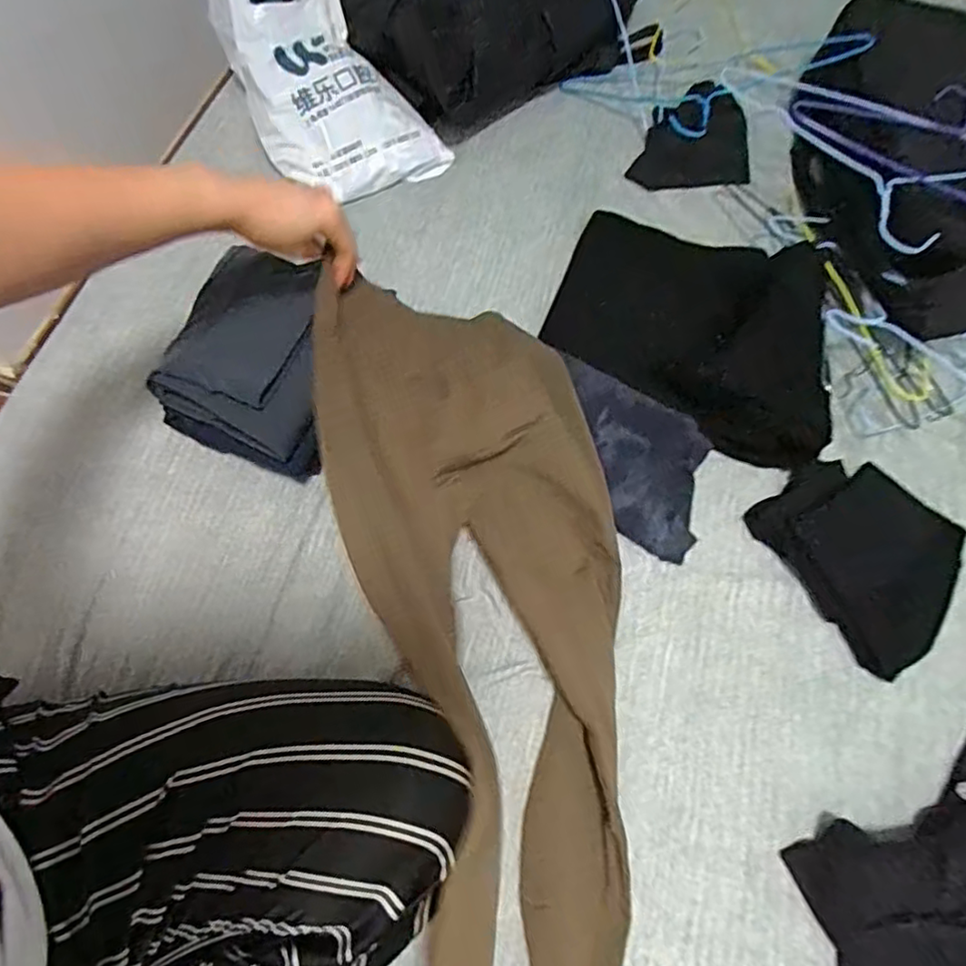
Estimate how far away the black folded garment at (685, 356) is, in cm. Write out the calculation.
Opposite edges: (539, 335), (825, 335)
Real size ~ 30.9 cm
Size in the image = 825 - 539 = 286 px
Focal length ~ 620 px
Distance from the camera = focal length * real size / size in the image = 620 * 30.9 / 286 = 67.0 cm
